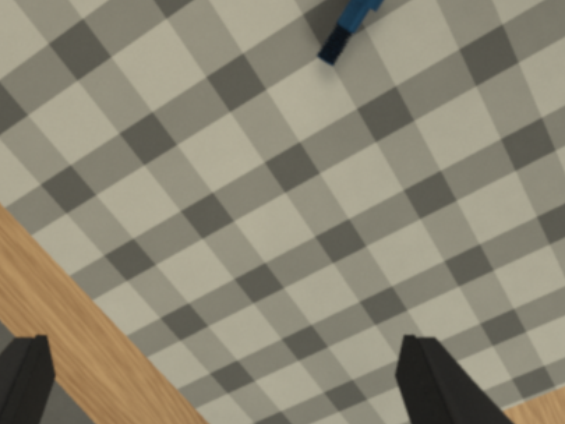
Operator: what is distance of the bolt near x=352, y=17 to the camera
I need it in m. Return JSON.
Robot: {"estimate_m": 0.187}
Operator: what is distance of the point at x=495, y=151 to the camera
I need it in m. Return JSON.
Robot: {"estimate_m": 0.226}
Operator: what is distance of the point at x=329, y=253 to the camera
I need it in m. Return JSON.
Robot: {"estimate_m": 0.245}
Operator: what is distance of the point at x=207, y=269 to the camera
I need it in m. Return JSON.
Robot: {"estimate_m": 0.245}
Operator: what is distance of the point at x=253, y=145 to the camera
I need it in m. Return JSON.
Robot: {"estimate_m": 0.218}
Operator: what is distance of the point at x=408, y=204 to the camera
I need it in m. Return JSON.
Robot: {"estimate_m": 0.236}
